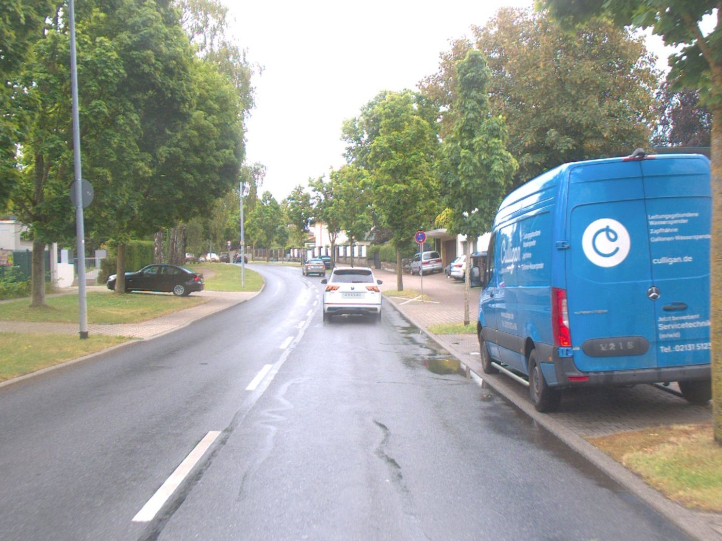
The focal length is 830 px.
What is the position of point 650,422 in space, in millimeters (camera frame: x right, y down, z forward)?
(2933, 1468, 8426)

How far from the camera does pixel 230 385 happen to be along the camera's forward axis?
11.7 metres

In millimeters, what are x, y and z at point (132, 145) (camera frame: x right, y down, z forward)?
(-6740, -3509, 24559)

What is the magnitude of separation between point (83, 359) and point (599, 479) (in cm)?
965

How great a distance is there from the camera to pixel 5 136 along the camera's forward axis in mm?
15107

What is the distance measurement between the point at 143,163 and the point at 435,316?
10284mm

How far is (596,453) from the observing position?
7.17m

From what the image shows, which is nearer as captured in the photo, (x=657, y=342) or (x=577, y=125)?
(x=657, y=342)

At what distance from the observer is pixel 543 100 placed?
3108 cm

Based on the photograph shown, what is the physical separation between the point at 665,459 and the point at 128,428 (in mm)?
5100

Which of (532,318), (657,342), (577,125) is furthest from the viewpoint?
(577,125)

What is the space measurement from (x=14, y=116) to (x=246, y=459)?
11.6 meters

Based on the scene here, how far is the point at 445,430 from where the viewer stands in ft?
27.7

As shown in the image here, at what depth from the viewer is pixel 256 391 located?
11.1m

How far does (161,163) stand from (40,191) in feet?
13.1

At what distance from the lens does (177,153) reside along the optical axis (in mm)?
31195

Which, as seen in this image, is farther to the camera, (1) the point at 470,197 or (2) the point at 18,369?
(1) the point at 470,197

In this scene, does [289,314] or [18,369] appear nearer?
[18,369]

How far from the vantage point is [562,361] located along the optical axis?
838cm

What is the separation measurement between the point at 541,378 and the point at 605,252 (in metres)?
1.77

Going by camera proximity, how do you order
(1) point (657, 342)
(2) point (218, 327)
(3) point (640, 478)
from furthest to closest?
(2) point (218, 327) > (1) point (657, 342) > (3) point (640, 478)

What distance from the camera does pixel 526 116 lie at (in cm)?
3201

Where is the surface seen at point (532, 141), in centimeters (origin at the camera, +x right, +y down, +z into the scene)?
(646, -463, 3140)
